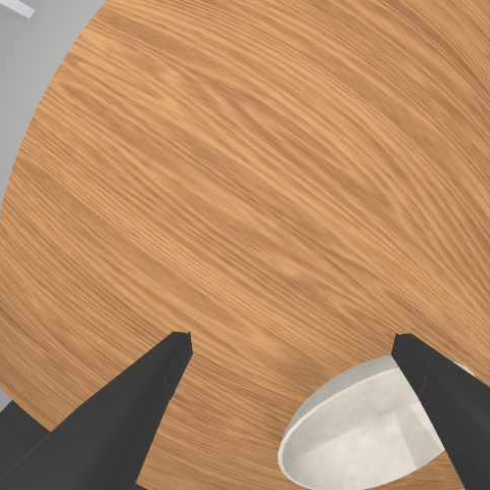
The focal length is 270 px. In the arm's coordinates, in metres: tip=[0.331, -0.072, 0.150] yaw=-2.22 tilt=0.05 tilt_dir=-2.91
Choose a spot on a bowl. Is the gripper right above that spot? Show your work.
Bowl: pixel (359, 431)
Going straight down, the gripper lands at: (285, 292)
Offset right in the image ≈ 0.078 m
Offset up in the image ≈ -0.151 m
Image right, in the arm's axes = (cos(yaw), sin(yaw)) = (cos(-2.22), sin(-2.22)) = (-0.605, -0.797)
Image up, in the arm's axes = (-sin(yaw), cos(yaw)) = (0.797, -0.605)
Move = offset right * image right + offset up * image up = 0.078 * (-0.605, -0.797) + (-0.151) * (0.797, -0.605) = (-0.168, 0.029) m
New position = tip + move = (0.331, -0.072) + (-0.168, 0.029) = (0.163, -0.043) m
Length of the move = sqrt((-0.168)^2 + 0.029^2) = 0.170 m
Lined up (within 0.02 m)? 0.170 >= 0.02, so no
